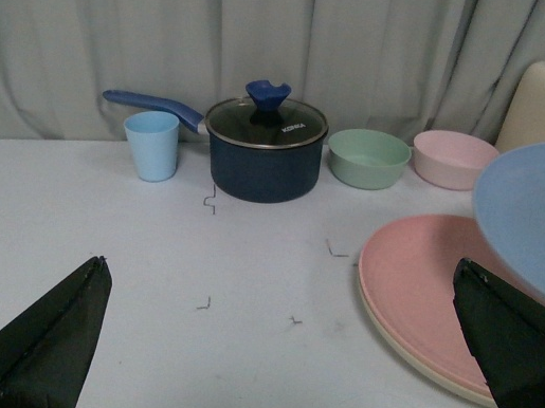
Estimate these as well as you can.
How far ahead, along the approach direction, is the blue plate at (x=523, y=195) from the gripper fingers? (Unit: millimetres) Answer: about 271mm
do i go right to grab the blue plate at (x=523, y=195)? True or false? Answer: true
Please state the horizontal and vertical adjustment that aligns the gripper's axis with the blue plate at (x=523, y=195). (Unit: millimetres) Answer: 279mm to the right, 159mm down
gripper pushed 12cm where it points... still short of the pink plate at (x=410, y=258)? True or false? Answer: true
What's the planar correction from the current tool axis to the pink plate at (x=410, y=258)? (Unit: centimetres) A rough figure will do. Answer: 18cm to the right, 24cm down
